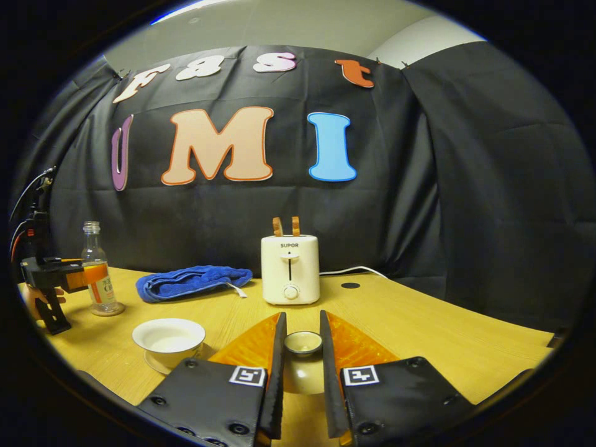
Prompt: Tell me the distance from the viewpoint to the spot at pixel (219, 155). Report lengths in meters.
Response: 0.614

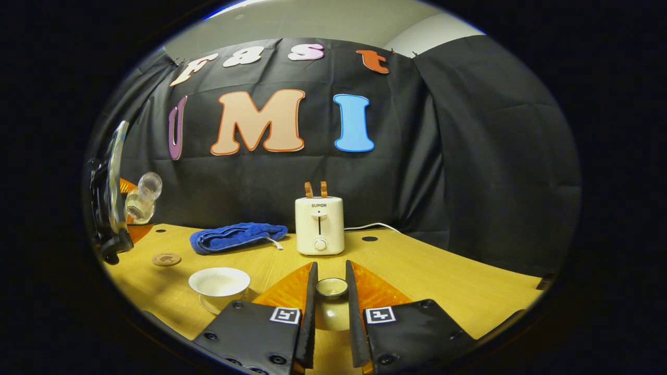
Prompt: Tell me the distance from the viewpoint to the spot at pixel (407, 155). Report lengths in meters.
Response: 0.699

